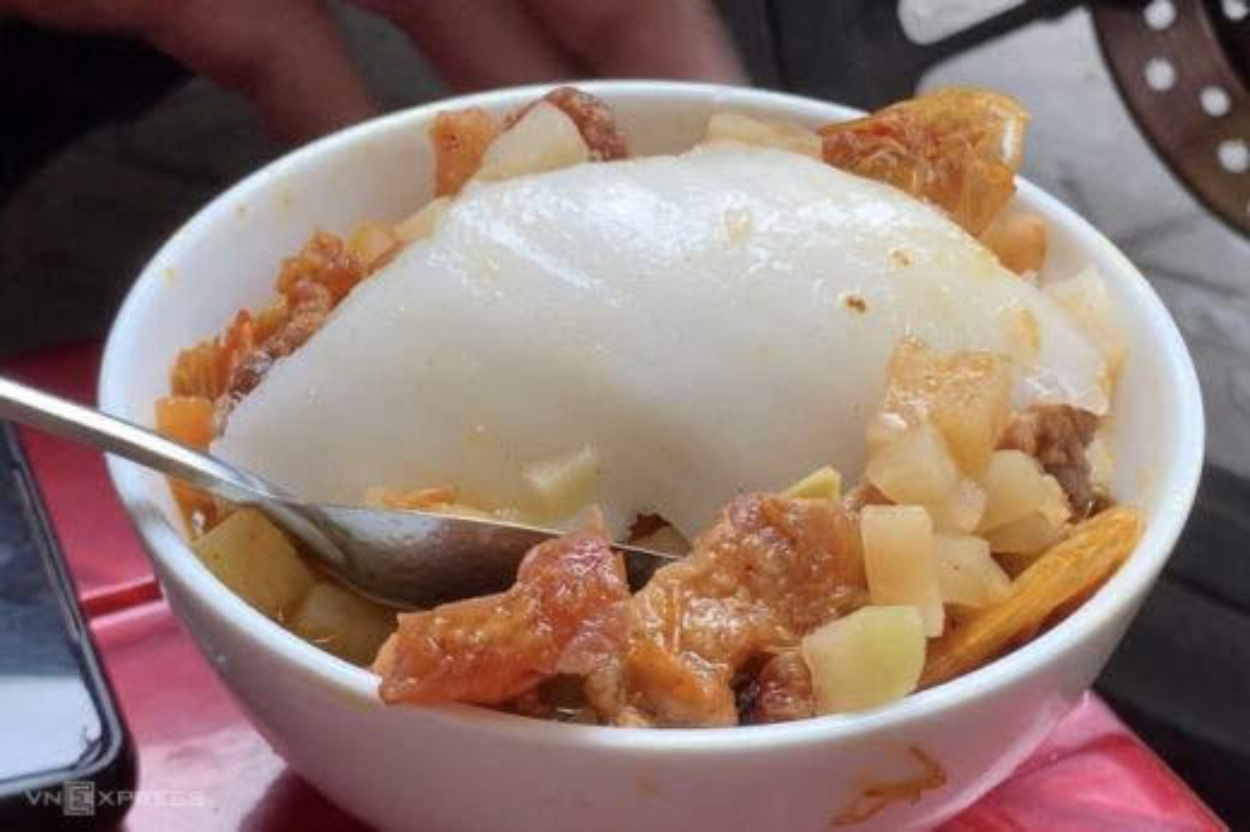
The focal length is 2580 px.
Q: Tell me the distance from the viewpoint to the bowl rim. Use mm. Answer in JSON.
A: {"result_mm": 270}
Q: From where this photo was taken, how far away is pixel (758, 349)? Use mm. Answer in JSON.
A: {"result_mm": 310}
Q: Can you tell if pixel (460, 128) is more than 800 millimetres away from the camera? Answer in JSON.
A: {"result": false}
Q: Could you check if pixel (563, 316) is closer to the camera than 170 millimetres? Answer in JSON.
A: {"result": false}
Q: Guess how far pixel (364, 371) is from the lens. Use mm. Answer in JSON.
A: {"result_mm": 308}
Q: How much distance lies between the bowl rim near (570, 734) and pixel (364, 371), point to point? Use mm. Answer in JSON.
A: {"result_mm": 60}
